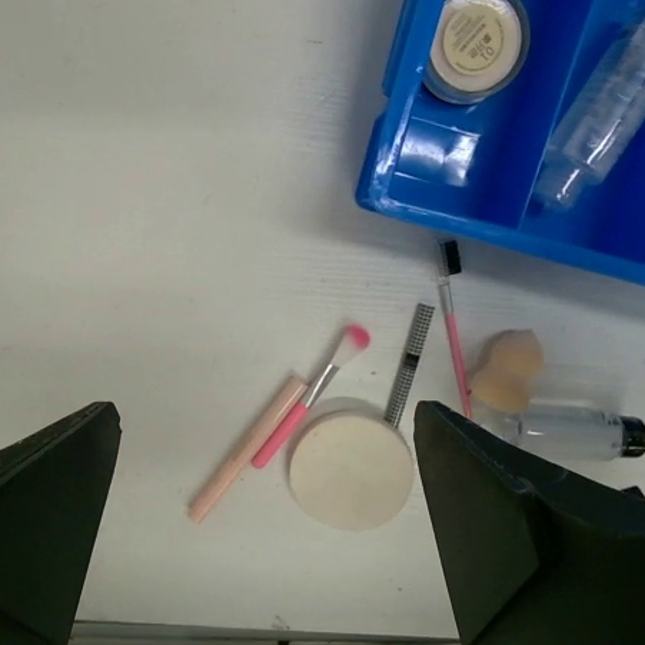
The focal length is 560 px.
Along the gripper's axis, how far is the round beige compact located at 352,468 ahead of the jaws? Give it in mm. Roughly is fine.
100
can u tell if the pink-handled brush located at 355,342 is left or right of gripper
right
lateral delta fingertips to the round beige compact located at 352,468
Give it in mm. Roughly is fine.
53 right
